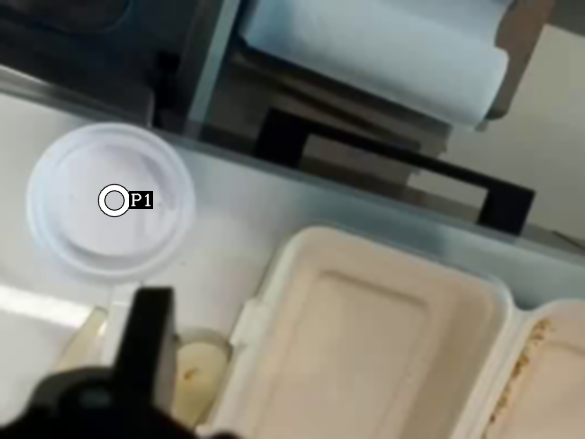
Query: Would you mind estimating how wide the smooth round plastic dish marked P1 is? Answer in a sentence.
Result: To grasp the smooth round plastic dish marked P1, the gripper must open about 3.7 inches.
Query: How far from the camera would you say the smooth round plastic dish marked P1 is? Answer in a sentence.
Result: The smooth round plastic dish marked P1 appears at a camera distance of 18.5 inches.
